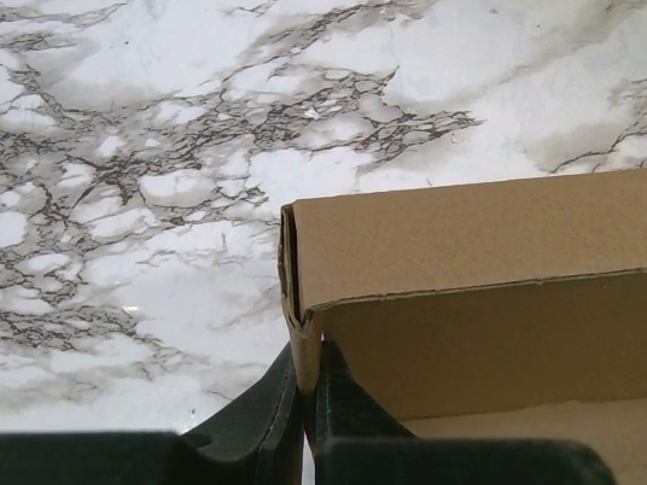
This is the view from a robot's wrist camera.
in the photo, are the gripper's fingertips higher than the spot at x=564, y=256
No.
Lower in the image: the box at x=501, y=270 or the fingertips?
The fingertips.
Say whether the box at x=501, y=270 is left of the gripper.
No.
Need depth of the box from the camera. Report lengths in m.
0.098 metres.
